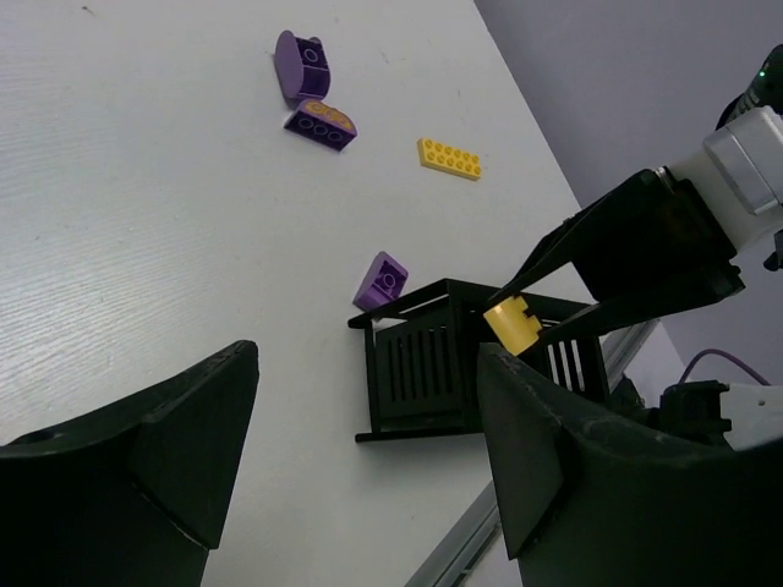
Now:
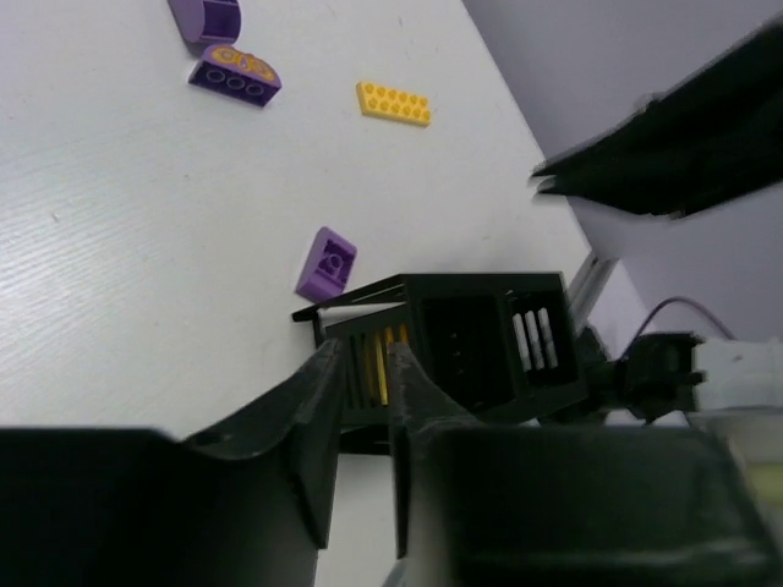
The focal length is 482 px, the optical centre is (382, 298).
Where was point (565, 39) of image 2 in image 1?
[608, 114]
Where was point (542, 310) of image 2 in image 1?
[573, 341]
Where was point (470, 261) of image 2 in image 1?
hidden
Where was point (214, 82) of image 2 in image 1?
[304, 128]
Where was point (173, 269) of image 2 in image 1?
[257, 269]
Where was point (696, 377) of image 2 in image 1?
[725, 424]
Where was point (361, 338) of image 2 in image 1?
[408, 338]
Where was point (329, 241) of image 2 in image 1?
[385, 262]
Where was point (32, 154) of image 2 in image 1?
[165, 169]
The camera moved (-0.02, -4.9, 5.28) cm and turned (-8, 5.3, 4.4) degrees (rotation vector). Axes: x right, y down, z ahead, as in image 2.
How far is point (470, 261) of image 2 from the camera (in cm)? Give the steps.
Same point in image 1: hidden, so can't triangulate
Depth: about 54.3 cm
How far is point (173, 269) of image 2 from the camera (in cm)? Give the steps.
Same point in image 1: (257, 269)
Lens distortion: small
With the camera's turn undone = (257, 269) rotated by (8, -5.3, -4.4) degrees = (201, 211)
Parallax in y = 211 - 269 = -58 px
Pixels from centre = 211 - 298 = -87 px
Depth = (focal length * move down - pixels from centre * move ahead) / parallax = (482 * (-4.9) - (-87) * 5.28) / (-58) = (-2361.8 - (-459.36)) / (-58) = -1902.44 / (-58) = 32.8 cm
